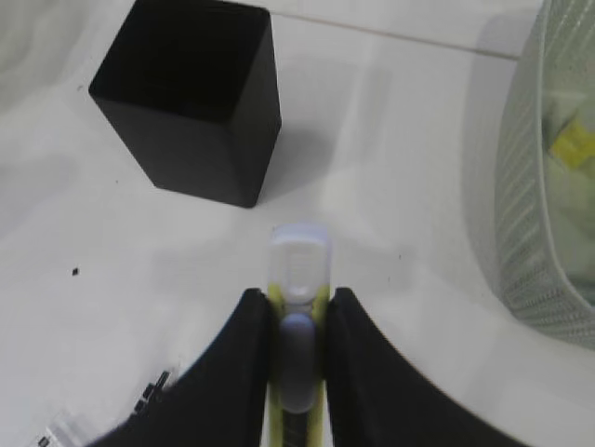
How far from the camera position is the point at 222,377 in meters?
0.08

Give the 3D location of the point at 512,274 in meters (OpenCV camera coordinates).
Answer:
(0.117, 0.037, 0.252)

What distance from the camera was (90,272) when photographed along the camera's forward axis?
29.7cm

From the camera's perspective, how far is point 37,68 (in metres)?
0.37

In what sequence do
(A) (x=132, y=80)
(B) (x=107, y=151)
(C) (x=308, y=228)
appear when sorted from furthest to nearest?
(B) (x=107, y=151), (A) (x=132, y=80), (C) (x=308, y=228)

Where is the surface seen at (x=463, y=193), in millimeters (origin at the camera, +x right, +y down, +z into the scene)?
(110, -9, 306)

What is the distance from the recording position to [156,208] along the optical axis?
31.3 cm

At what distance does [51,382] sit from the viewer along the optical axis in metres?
0.27

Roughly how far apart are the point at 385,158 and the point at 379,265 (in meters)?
0.08

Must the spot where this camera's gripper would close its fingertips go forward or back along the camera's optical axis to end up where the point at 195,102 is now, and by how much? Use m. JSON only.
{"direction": "forward", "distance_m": 0.100}

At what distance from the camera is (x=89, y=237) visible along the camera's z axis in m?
0.31

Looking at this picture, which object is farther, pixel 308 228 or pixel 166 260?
pixel 166 260

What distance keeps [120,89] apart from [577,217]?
11.18 inches

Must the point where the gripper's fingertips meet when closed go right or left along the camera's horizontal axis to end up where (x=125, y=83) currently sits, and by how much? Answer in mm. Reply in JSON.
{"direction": "left", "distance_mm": 86}

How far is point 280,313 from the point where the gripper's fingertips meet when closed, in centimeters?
1.0

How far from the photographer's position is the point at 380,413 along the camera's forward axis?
66 millimetres

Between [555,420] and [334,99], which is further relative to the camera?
[334,99]

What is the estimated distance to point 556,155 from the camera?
31.4cm

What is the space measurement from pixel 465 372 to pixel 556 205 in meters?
0.13

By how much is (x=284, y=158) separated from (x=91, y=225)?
139 millimetres

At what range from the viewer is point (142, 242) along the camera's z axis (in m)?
0.30

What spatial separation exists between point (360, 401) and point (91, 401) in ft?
0.81

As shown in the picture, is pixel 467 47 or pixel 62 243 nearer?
pixel 62 243

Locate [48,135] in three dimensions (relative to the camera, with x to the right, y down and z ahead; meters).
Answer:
(-0.185, -0.052, 0.340)

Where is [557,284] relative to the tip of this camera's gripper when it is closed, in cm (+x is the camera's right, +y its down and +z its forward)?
(11.5, 0.9, 8.1)

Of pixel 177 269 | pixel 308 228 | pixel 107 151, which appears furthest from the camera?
pixel 107 151

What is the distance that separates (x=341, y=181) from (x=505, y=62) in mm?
158
